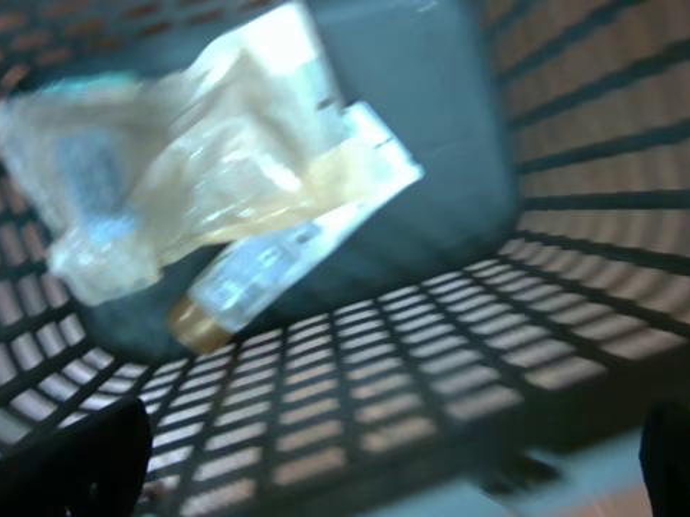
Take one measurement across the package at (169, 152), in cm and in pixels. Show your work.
Physical size ≈ 21.7 cm
Edge pixels: (36, 208), (331, 86)
Apparent size = √((331 − 36)² + (208 − 86)²) = 319 px
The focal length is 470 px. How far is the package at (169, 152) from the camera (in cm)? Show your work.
Depth = focal length × physical size ÷ apparent size = 470 × 21.7 ÷ 319 = 32.0 cm
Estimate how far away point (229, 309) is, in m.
0.330
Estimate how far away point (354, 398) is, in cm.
23.5
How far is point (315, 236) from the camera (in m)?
0.343
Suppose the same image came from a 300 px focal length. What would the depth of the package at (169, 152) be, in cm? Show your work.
Depth = focal length × physical size ÷ apparent size = 300 × 21.7 ÷ 319 = 20.4 cm
